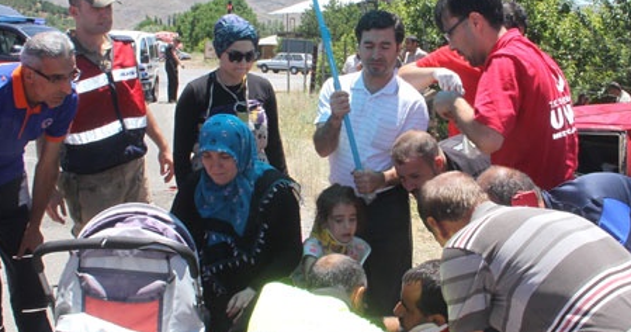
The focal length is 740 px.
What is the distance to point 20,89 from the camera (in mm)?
3208

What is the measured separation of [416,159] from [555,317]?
1.22m

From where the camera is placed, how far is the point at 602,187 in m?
2.57

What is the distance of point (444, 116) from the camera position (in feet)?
10.7

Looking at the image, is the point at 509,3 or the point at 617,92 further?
the point at 617,92

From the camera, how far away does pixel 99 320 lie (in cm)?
262

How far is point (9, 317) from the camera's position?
484 cm

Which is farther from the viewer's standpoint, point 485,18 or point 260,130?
point 260,130

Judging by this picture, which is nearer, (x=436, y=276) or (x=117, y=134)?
(x=436, y=276)

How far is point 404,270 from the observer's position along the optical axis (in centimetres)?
365

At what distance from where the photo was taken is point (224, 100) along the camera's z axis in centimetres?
386

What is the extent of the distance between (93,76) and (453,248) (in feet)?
7.60

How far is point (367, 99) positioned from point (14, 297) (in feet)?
6.40

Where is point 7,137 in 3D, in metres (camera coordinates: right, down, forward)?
(-1.35, -0.13, 3.26)

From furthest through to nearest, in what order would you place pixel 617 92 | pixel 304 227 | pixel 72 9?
pixel 617 92
pixel 304 227
pixel 72 9

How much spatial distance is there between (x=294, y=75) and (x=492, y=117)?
45595mm

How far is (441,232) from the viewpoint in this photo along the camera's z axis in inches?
95.8

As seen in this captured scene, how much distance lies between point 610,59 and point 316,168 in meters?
5.66

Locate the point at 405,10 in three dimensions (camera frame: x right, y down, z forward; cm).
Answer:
(160, -276, 1314)

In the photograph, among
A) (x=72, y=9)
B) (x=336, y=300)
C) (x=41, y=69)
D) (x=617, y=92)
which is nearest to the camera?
(x=336, y=300)

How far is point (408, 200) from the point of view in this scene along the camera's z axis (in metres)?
3.69

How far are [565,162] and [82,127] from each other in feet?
7.78

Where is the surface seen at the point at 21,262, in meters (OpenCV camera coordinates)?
(-1.38, 0.45, 3.47)
